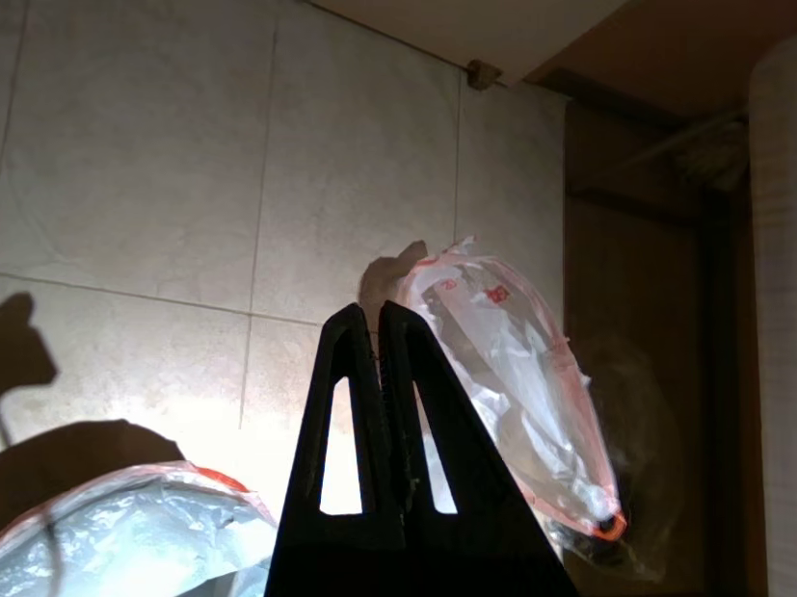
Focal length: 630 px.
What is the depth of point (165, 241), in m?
0.781
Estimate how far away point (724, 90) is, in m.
1.055
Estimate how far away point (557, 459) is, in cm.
62.5
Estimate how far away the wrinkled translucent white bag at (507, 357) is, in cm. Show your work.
Real size ≈ 36.5 cm
Opposite edges: (439, 254), (622, 532)
Apparent size = √((622 − 439)² + (532 − 254)²) = 333 px
Distance from the camera = focal length × real size / apparent size = 630 × 36.5 / 333 = 69.1 cm
